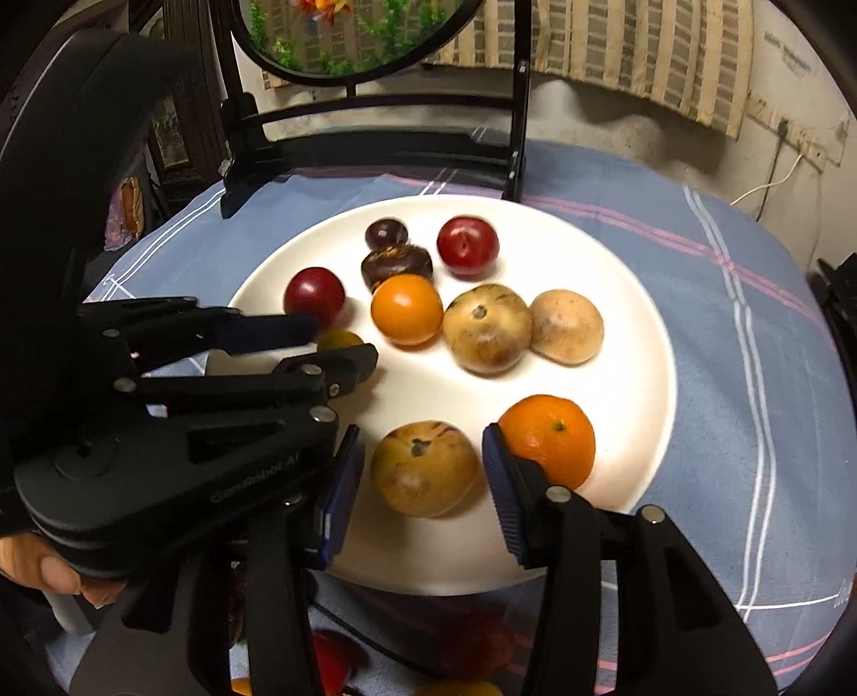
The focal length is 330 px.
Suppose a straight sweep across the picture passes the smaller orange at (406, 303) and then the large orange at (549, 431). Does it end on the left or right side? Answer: right
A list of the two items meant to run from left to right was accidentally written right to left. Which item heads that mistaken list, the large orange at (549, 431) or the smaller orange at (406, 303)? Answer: the large orange
